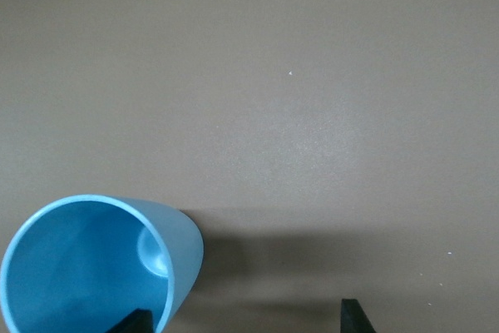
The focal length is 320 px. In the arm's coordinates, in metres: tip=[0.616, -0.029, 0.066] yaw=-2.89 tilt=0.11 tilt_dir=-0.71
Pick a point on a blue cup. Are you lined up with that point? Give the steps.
Blue cup: at (95, 257)
Spot straight below the gripper: (259, 270)
Gap right in the picture ~ -0.098 m
Gap up in the picture ~ 0.019 m
Picture right, in the arm's axes = (cos(yaw), sin(yaw)) = (cos(-2.89), sin(-2.89)) = (-0.969, -0.249)
Picture up, in the arm's axes = (-sin(yaw), cos(yaw)) = (0.249, -0.969)
Move = gap right * picture right + gap up * picture up = -0.098 * (-0.969, -0.249) + 0.019 * (0.249, -0.969) = (0.100, 0.006) m
New position = tip + move = (0.616, -0.029) + (0.100, 0.006) = (0.716, -0.023) m
Length of the move = sqrt(0.100**2 + 0.006**2) = 0.100 m
Lined up (within 0.02 m)? 0.100 >= 0.02, so no
